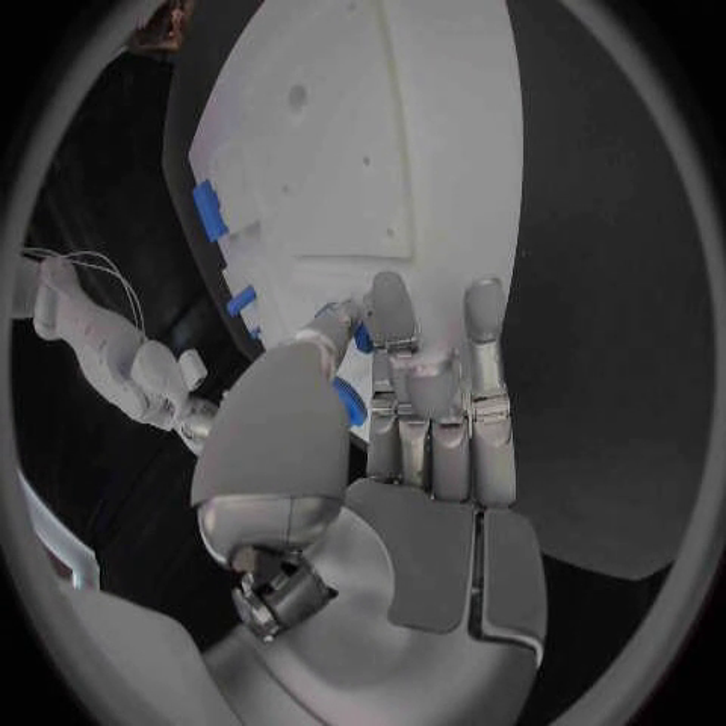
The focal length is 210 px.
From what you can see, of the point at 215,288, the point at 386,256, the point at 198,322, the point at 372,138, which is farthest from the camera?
the point at 198,322

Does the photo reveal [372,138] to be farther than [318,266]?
No

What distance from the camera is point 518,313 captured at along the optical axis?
8.9 cm

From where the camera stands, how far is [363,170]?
88mm

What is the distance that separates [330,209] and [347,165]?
26mm

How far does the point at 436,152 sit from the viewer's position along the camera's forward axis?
0.072m

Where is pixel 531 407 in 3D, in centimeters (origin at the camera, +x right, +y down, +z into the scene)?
(10.8, 2.3, 10.9)

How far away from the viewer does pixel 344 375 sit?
0.227 m

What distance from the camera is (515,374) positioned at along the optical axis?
10.7 centimetres

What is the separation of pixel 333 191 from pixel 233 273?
22.0 cm

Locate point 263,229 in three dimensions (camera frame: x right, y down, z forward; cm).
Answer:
(-9.8, -10.3, 16.7)

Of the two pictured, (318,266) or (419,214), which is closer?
(419,214)

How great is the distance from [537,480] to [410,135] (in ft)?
0.721

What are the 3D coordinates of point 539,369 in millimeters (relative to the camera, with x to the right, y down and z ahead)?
(99, 2, 95)

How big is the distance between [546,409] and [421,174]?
5.21 inches

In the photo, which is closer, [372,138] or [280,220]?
[372,138]

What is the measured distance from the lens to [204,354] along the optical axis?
0.847 metres

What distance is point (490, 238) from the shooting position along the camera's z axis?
0.261 ft

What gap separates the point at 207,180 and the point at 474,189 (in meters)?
0.263

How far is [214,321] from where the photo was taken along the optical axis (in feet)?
2.728

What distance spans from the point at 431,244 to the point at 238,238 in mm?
232

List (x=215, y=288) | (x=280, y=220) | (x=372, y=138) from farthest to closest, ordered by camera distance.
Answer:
(x=215, y=288) > (x=280, y=220) > (x=372, y=138)

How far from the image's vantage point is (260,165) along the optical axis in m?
0.124
